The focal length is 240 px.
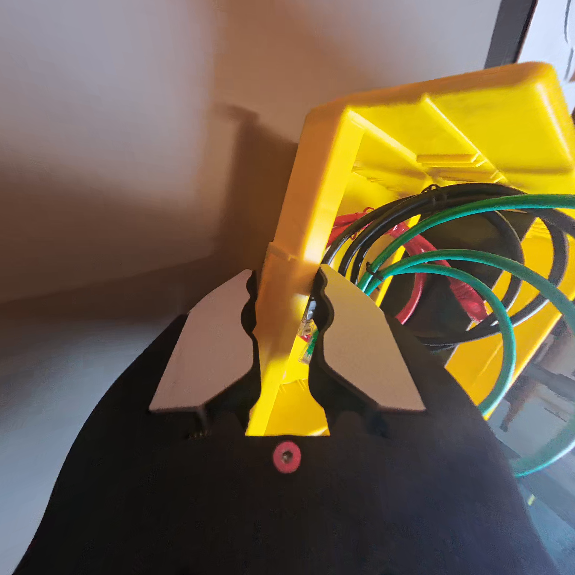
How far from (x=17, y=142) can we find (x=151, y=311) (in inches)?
3.35

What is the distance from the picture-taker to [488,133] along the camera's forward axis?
8.8 centimetres

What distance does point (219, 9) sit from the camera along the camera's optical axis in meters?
0.099

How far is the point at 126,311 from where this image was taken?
130 mm

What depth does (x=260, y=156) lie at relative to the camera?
13.1cm

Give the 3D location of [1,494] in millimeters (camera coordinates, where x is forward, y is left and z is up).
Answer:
(136, 161, -117)

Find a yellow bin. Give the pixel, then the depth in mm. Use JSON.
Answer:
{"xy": [466, 118], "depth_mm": 83}

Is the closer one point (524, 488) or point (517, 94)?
point (517, 94)

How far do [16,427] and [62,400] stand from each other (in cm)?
2.2

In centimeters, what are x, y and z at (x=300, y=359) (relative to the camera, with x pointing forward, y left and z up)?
(20.1, -1.1, -6.0)

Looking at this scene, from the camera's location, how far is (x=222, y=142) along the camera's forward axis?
119 mm

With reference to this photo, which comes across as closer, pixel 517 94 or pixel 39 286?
pixel 517 94

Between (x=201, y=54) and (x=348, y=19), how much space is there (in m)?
0.082

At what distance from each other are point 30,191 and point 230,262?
0.087 metres

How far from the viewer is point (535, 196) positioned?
0.337 feet

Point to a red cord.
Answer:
[466,292]

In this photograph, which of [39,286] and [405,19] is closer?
[39,286]

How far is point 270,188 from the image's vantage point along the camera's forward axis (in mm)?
142

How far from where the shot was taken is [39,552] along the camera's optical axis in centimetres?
4.1
